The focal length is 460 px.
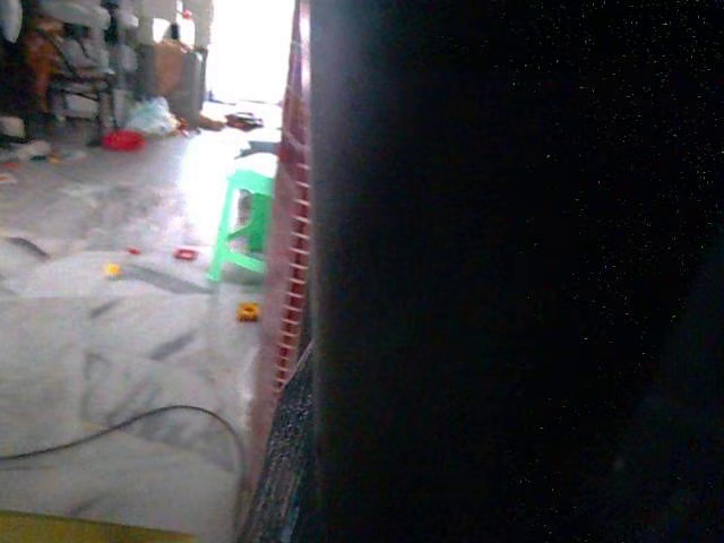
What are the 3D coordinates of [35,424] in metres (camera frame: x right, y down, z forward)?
(-0.683, 0.333, 0.957)

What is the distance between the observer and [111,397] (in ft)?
3.44

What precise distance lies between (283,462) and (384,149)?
1.79 inches

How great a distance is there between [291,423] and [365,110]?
0.155 feet

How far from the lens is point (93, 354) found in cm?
115.4

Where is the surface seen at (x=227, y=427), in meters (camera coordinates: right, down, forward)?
(-0.307, 0.365, 1.035)

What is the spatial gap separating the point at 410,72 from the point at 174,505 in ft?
3.32

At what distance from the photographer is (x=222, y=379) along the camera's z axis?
1.16 metres

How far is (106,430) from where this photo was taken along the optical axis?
97.3 centimetres

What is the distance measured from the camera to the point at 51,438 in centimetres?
93.6

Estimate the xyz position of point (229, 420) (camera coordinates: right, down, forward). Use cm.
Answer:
(-30.9, 35.5, 105.1)

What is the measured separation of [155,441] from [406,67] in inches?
43.18

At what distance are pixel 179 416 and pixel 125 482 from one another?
173 millimetres

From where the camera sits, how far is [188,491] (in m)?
0.89

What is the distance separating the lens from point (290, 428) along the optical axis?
2.72 inches

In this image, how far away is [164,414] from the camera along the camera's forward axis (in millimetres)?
1033

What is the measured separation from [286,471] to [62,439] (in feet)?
3.65

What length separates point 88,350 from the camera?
116.7 cm
